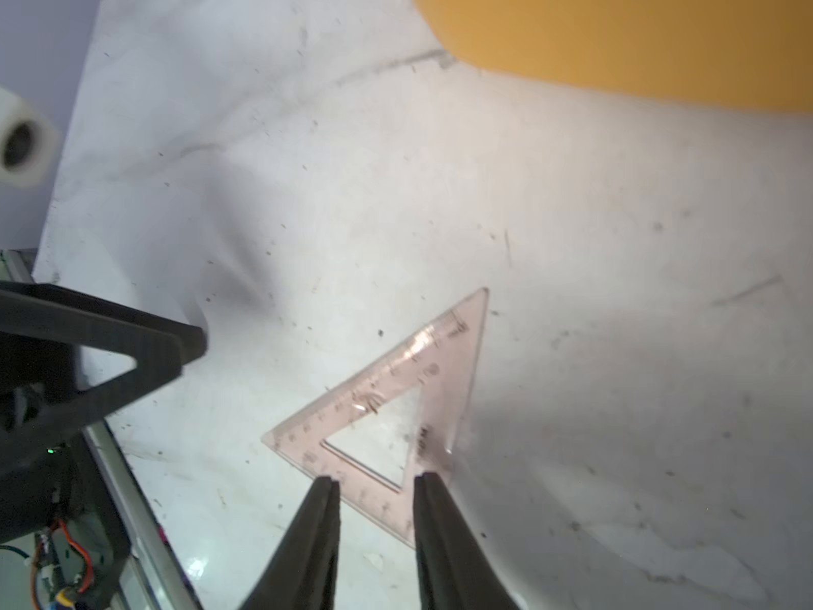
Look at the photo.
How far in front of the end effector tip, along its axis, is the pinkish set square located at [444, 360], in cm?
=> 3.6 cm.
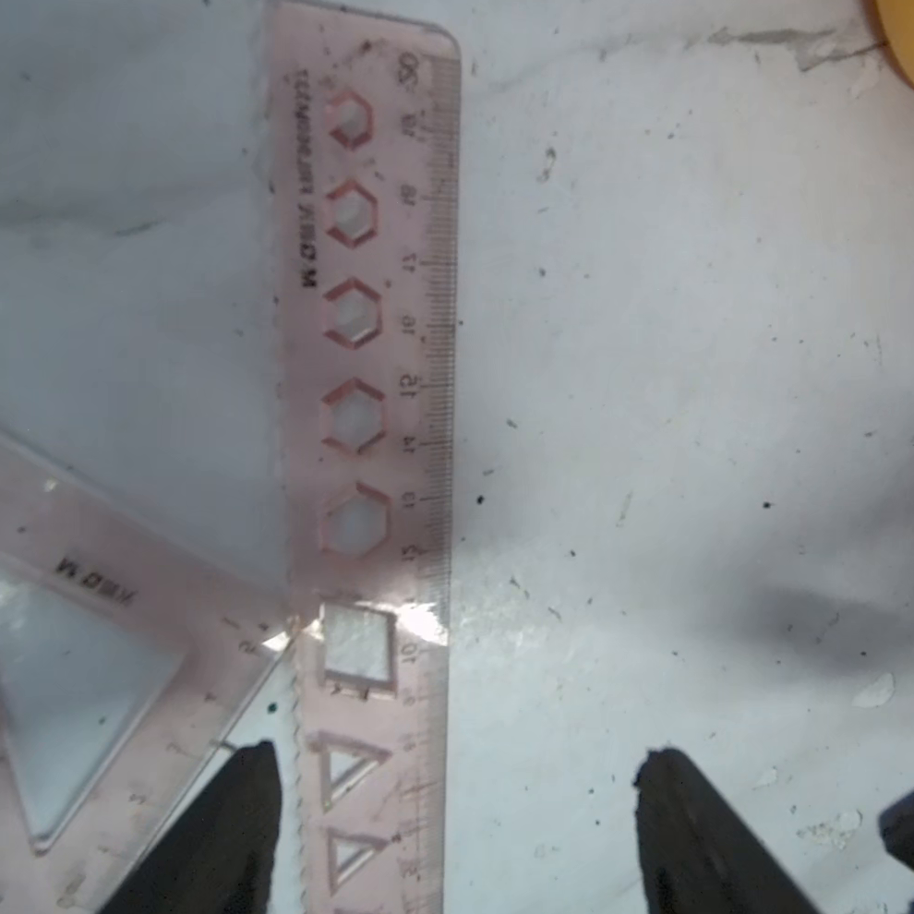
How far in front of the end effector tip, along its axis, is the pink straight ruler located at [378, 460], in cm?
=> 3.8 cm.
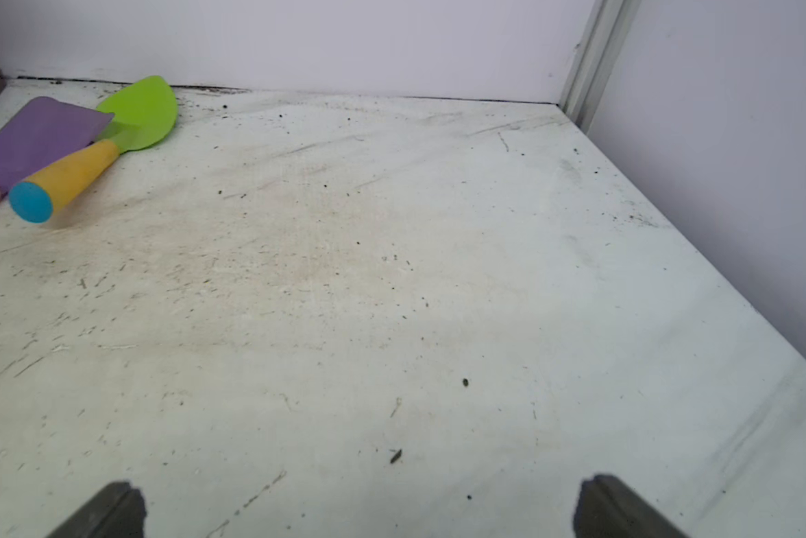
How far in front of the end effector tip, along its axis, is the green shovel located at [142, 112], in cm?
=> 36.1 cm.
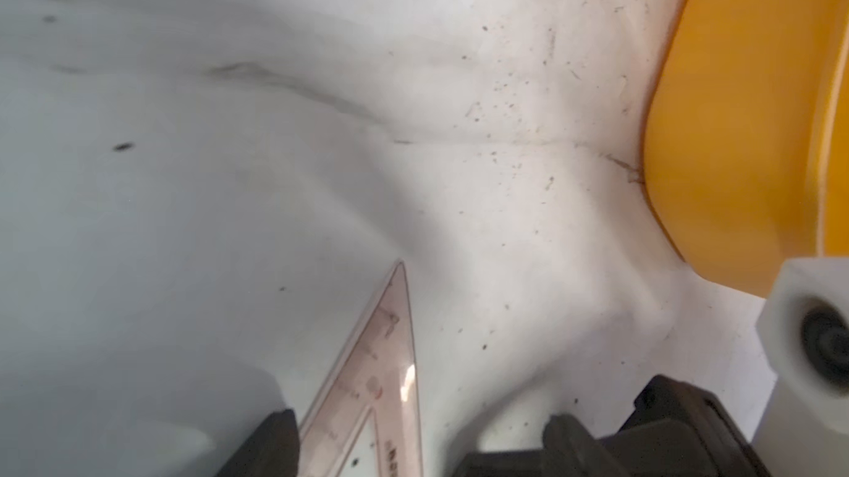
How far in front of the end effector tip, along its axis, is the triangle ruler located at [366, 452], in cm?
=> 0.6 cm.
